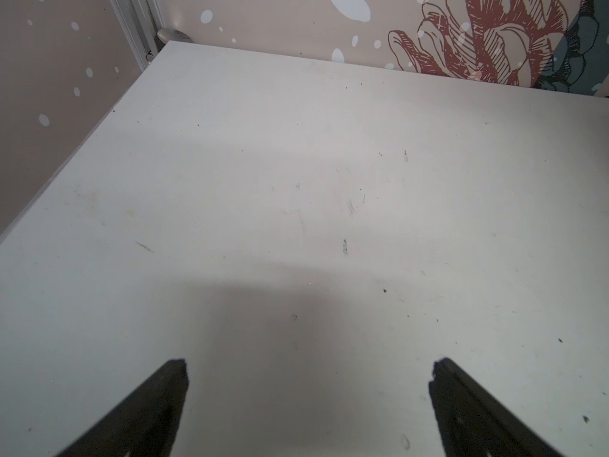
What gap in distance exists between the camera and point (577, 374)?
0.15 meters

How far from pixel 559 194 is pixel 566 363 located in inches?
5.85

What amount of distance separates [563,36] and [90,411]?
576 mm

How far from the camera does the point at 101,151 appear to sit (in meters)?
0.23

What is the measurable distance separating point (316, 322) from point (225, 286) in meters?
0.06

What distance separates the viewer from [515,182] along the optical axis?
235 mm

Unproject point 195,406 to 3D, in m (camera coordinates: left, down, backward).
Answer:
(0.058, 0.088, -0.139)

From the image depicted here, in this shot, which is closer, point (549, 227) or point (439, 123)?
point (549, 227)

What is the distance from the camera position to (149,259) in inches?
7.12

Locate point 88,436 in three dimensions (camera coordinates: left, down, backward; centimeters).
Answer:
(5.1, 4.6, -6.2)

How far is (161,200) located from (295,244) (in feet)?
0.37

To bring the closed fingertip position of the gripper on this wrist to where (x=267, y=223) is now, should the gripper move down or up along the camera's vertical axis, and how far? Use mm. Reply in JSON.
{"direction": "up", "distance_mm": 52}

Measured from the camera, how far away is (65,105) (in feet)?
0.91

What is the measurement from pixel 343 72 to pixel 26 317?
1.163ft

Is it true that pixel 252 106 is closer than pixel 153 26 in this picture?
Yes

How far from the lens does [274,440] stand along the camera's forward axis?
13.3cm

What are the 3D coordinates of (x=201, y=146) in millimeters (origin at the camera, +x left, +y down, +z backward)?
(96, -72, -240)

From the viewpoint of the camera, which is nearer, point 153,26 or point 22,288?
point 22,288

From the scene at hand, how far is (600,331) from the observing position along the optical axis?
0.553 feet

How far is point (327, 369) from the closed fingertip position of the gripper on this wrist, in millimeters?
62

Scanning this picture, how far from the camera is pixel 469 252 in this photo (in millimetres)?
195

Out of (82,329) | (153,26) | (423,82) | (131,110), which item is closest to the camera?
(82,329)

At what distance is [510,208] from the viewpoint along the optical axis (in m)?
0.22

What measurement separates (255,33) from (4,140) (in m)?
0.30

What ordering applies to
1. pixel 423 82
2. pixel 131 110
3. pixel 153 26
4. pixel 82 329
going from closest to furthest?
1. pixel 82 329
2. pixel 131 110
3. pixel 423 82
4. pixel 153 26

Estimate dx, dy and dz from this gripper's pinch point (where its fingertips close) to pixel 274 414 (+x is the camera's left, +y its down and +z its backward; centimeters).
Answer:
(1.8, 4.4, -4.2)

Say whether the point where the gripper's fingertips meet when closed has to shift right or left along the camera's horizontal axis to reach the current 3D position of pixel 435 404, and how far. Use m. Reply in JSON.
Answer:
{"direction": "right", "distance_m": 0.046}
